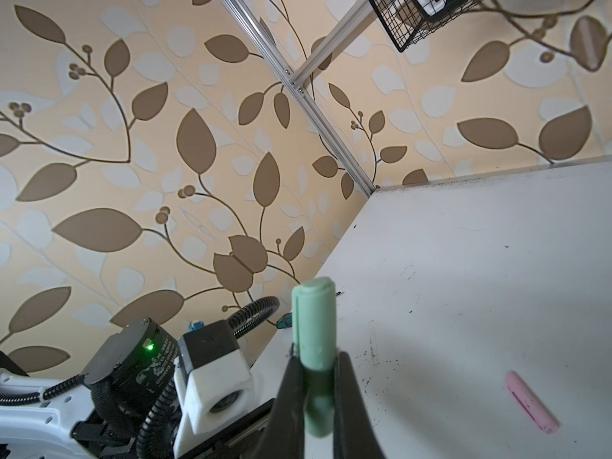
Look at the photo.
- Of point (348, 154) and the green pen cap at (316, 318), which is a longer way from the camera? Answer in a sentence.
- The more distant is point (348, 154).
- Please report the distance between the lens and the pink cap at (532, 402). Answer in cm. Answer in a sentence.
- It's roughly 27.1 centimetres from the lens.
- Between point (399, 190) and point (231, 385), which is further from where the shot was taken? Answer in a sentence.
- Point (399, 190) is the more distant one.
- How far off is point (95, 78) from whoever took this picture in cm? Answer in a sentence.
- Point (95, 78) sits about 59.0 centimetres away.
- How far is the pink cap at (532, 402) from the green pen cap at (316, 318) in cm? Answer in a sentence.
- I'd say 34.1 centimetres.
